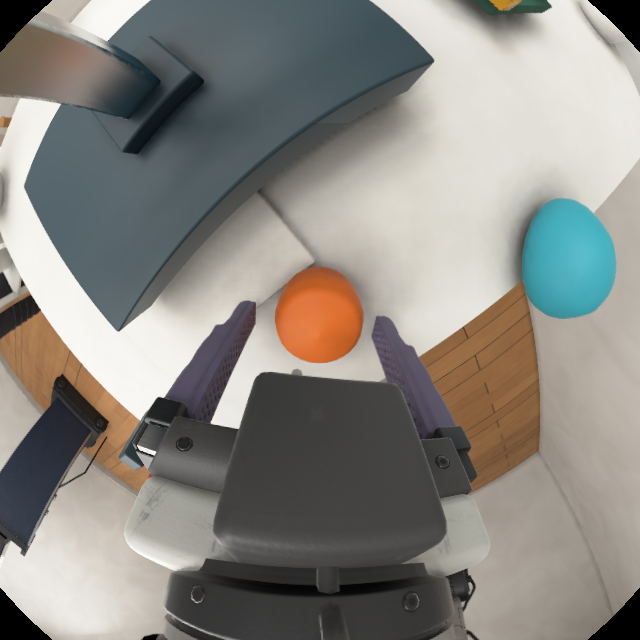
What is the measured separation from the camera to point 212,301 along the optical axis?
178 mm

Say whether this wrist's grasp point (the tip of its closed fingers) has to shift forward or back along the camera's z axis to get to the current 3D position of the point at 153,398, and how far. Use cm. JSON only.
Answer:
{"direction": "forward", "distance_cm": 6.3}

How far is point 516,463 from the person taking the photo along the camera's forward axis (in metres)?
1.97

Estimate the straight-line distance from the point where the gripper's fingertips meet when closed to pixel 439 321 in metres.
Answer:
0.10

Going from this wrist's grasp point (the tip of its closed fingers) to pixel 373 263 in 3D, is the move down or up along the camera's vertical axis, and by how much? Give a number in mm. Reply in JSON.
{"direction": "up", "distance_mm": 39}

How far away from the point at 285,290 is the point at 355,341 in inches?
1.98

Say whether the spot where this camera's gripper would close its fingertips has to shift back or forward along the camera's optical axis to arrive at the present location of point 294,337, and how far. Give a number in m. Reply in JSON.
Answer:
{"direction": "back", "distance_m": 0.030}

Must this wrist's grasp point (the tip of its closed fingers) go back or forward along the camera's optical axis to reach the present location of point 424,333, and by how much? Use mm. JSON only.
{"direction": "forward", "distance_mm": 27}

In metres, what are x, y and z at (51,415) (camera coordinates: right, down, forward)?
(-2.223, 0.791, 1.102)

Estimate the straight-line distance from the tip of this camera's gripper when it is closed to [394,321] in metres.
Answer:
0.07

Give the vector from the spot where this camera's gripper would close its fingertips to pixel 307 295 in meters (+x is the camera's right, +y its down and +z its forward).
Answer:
(-0.003, -0.012, -0.038)

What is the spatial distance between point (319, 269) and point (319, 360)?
56mm

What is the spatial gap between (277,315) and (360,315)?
0.152 feet

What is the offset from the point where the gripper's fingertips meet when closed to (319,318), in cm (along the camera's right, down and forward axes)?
(0.3, -0.1, -3.6)

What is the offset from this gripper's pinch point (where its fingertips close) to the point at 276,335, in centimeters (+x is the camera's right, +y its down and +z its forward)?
(-3.1, 1.2, 2.7)

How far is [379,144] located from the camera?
0.439 ft

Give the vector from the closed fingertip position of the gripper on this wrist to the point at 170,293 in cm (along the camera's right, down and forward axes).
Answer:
(-11.5, -2.1, 0.6)

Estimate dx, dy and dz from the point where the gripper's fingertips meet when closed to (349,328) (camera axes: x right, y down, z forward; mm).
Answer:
(19, 5, -31)

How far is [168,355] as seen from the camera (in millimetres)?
200

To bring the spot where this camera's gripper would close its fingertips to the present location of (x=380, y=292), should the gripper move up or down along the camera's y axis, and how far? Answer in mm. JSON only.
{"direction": "up", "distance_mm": 20}
